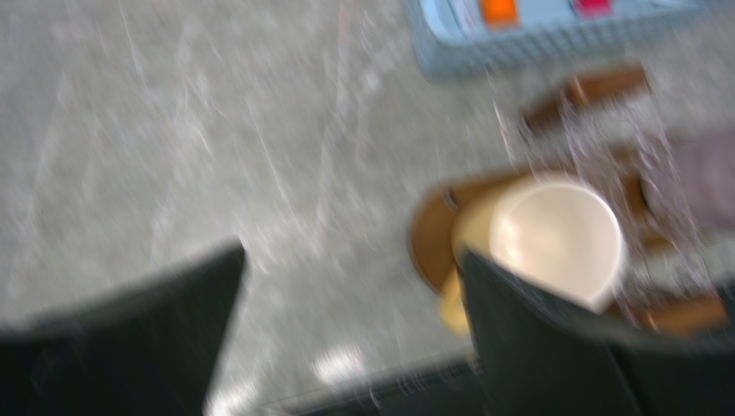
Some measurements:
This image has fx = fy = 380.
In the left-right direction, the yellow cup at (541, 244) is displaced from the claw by 0.14 m right.
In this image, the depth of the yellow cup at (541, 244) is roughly 0.29 m.
